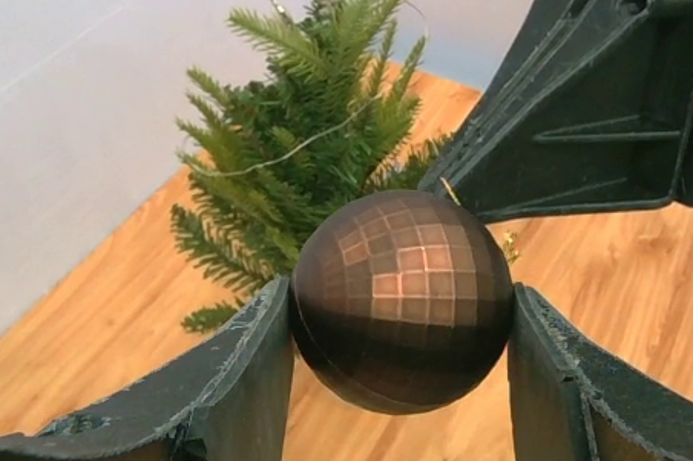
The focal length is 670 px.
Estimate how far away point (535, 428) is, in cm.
10.9
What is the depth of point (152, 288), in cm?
76.4
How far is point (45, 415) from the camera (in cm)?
66.7
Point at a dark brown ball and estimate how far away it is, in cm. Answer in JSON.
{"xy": [403, 290], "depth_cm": 12.2}
